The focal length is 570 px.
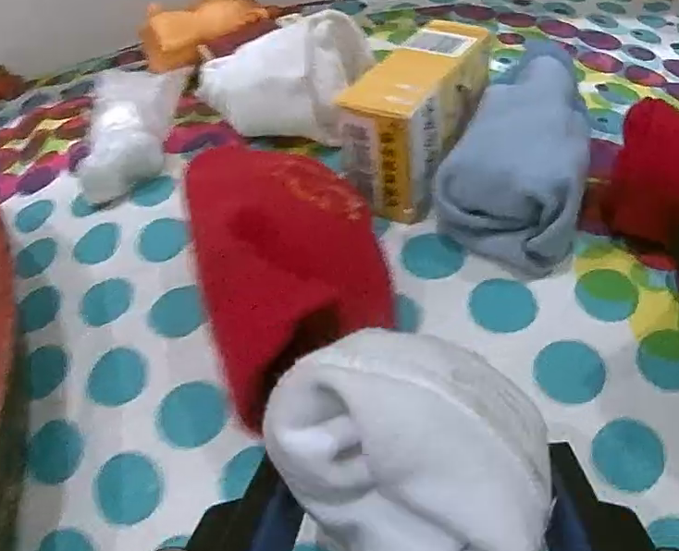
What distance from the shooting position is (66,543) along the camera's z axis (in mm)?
149

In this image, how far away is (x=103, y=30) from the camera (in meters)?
0.373

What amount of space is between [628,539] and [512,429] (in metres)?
0.026

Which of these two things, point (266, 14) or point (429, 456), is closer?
point (429, 456)

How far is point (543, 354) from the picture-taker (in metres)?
0.176

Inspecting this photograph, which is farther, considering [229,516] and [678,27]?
[678,27]

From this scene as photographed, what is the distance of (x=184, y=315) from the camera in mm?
205

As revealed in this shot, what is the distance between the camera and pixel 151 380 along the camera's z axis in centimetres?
18.7

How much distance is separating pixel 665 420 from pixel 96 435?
186mm

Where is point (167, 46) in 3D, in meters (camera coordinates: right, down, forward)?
(-0.101, -0.130, 0.297)

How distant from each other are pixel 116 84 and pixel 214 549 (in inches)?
9.04

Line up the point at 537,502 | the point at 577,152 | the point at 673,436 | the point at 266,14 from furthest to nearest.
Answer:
the point at 266,14, the point at 577,152, the point at 673,436, the point at 537,502

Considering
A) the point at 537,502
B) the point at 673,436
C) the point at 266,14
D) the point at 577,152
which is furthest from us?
the point at 266,14

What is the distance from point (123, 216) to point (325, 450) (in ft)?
0.643

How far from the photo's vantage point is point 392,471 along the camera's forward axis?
8.0 centimetres

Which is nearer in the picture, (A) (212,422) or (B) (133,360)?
(A) (212,422)

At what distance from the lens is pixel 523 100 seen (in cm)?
19.7

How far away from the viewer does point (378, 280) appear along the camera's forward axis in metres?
0.175

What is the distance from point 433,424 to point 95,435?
13.7 centimetres

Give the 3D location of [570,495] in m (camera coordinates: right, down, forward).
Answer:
(0.039, 0.038, 0.086)

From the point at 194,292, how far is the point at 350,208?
0.070m

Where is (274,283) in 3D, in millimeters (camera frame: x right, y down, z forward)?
(-16, 2, 139)

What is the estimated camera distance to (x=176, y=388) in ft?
0.602
